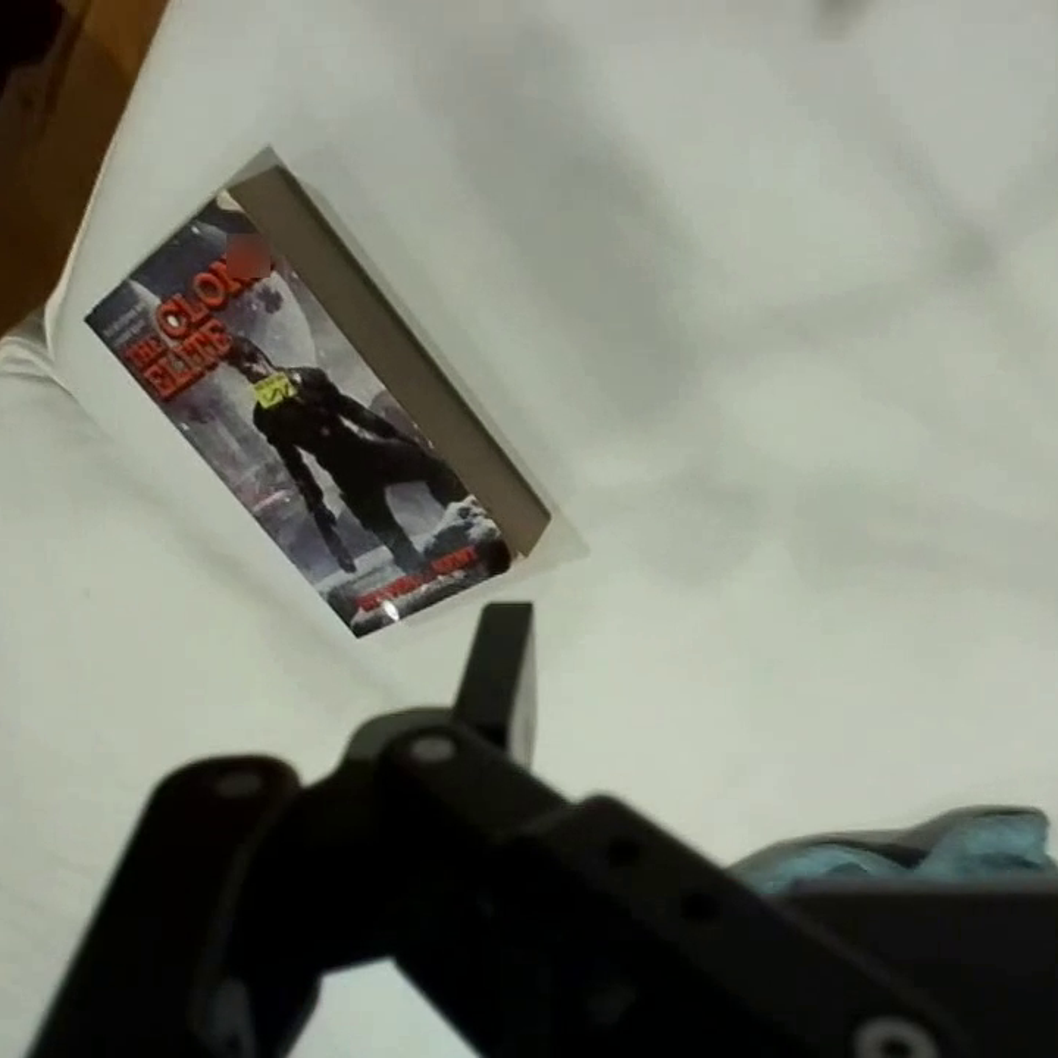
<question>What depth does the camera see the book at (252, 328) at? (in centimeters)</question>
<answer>It's 39.7 cm away.</answer>
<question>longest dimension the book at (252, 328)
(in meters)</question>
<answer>0.169 m, roughly.</answer>
